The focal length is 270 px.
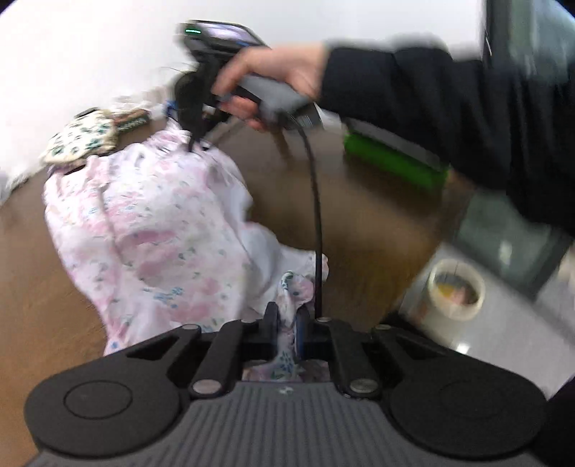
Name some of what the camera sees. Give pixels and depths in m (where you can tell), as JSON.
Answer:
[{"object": "pink floral garment", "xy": [155, 230]}, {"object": "green box", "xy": [392, 165], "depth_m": 0.326}, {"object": "brown table", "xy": [359, 223], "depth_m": 0.253}, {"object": "bin", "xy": [456, 291]}]

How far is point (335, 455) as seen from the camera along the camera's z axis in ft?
0.123

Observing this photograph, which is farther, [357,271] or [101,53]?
[101,53]

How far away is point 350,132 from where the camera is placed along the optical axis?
1.184 feet

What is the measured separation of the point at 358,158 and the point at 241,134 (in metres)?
0.215

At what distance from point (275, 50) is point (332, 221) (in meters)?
0.178

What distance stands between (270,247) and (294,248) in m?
0.034

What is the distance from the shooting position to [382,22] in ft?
2.585

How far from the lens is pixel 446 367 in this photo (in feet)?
0.199

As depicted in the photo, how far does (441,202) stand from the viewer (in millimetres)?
281

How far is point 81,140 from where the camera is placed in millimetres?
400

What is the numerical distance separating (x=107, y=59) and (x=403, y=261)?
2.683 feet

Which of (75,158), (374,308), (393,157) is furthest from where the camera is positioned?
(75,158)

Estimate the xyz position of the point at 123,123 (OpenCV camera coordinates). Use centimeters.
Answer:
(-41.8, -29.5, 53.5)

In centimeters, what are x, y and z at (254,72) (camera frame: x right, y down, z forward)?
(-3.5, -17.0, 23.2)

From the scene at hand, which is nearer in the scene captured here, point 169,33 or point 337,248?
point 337,248

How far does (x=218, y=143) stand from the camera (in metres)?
0.421

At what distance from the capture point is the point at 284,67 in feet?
0.704
